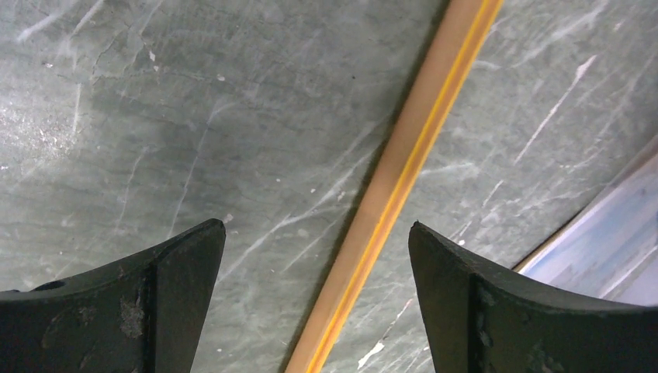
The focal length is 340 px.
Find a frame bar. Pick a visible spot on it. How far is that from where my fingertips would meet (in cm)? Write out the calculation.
Where the fingertips would meet: at (314, 228), depth ~ 14.9 cm
Frame bar: at (404, 179), depth ~ 19.5 cm
Ahead = object depth - fingertip depth = 19.5 - 14.9 = 4.6 cm
Right of the fingertips ~ 5.1 cm
Down from the fingertips ~ -2.3 cm
Total distance = sqrt(ahead**2 + right**2 + down**2) = sqrt(4.6**2 + 5.1**2 + (-2.3)**2) = 7.2 cm
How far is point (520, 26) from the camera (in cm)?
20.5
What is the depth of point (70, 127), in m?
0.127
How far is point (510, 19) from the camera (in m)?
0.199
